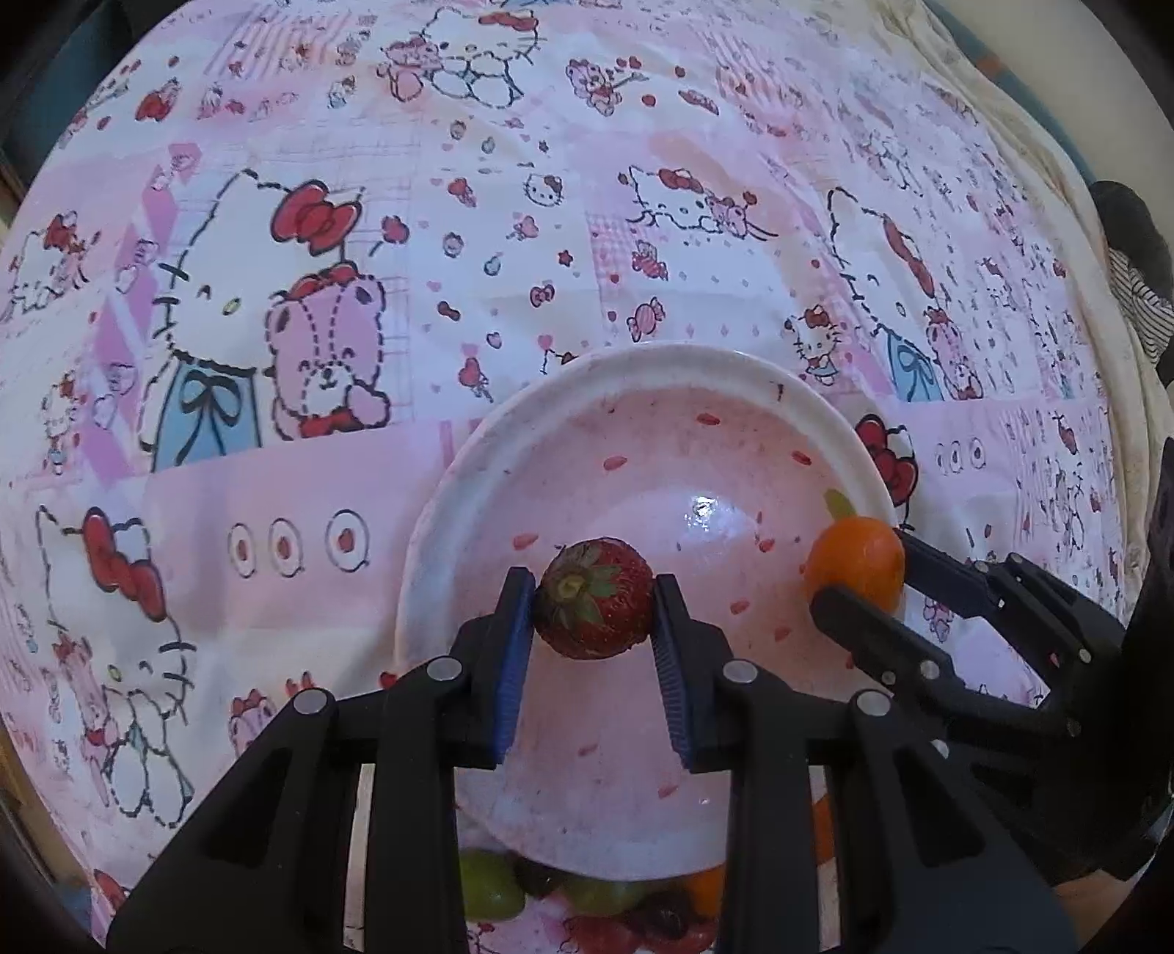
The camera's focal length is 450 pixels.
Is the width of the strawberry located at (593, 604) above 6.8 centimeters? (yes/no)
No.
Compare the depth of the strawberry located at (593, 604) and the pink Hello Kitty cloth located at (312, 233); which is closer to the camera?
The strawberry.
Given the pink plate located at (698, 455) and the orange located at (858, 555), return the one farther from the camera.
The pink plate.
